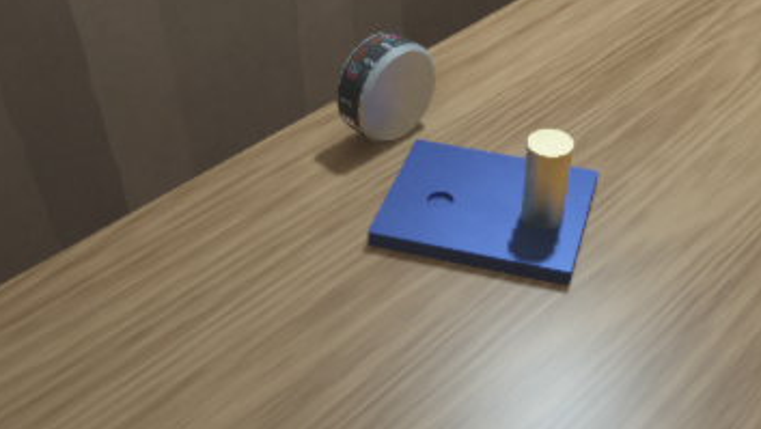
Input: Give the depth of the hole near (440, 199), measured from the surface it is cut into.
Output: ~0.5 cm
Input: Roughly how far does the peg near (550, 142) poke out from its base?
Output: ~6.6 cm
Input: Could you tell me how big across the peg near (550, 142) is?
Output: ~3.1 cm
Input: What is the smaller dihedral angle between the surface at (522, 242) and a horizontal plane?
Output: ~0 deg
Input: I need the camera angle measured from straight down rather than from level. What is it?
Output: ~50 deg
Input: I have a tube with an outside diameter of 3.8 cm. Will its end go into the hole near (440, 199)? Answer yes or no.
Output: No
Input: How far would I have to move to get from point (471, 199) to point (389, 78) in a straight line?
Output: ~11.8 cm
